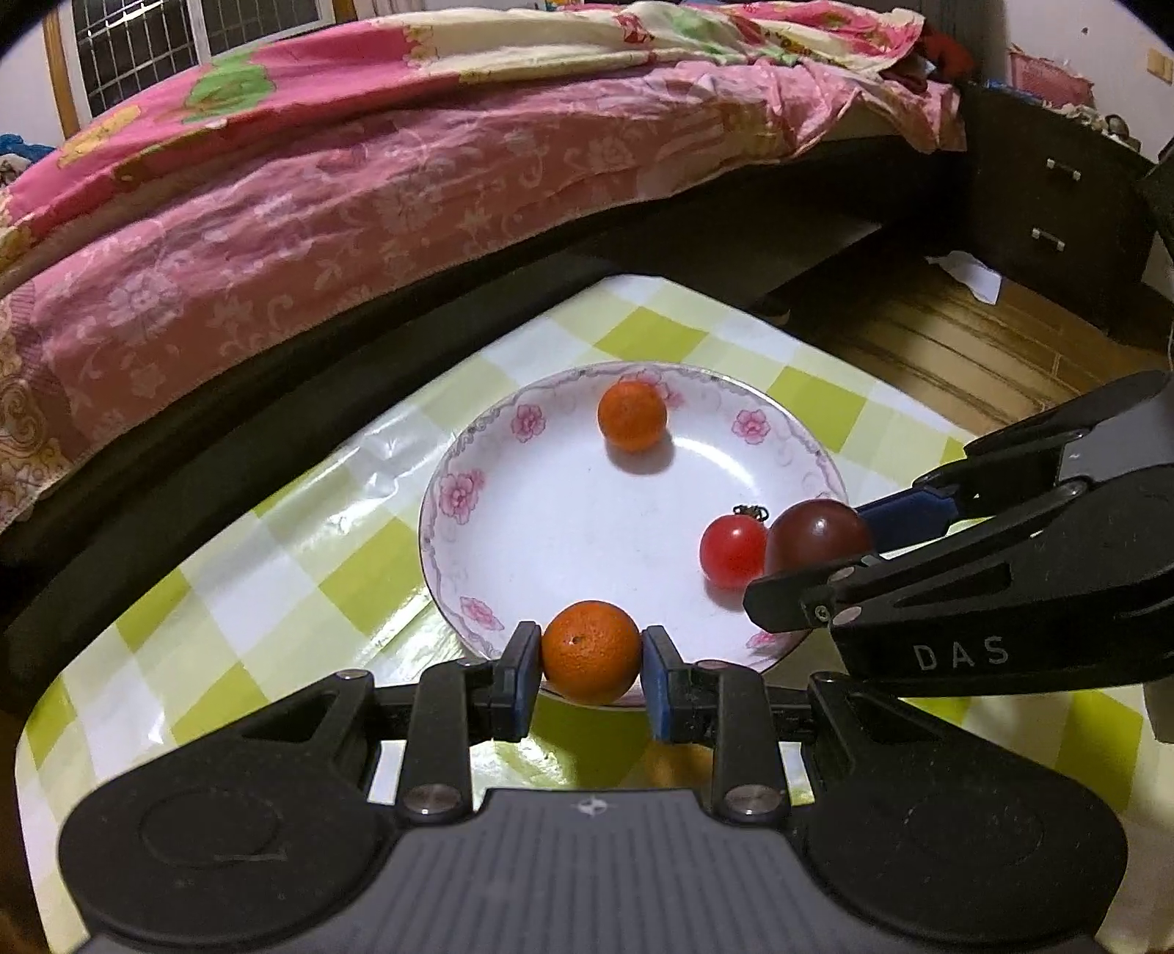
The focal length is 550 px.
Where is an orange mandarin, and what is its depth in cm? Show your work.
Pixel: (591, 650)
Edges: (591, 600), (591, 704)
Apparent span = 704 − 600 = 104 px
Real span ≈ 2.9 cm
Depth = focal length × real span ÷ apparent span = 550 × 2.9 ÷ 104 = 15.3 cm
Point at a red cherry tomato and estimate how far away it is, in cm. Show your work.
Pixel: (732, 551)
Edges: (728, 594), (736, 514)
Apparent span = √((736 − 728)² + (594 − 514)²) = 80 px
Real span ≈ 3.3 cm
Depth = focal length × real span ÷ apparent span = 550 × 3.3 ÷ 80 = 22.7 cm
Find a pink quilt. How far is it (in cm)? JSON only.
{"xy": [367, 183], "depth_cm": 25.9}
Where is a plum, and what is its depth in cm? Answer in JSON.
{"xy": [819, 535], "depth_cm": 16.0}
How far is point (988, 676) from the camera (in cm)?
7.8
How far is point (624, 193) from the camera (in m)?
0.372
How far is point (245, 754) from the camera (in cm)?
6.1
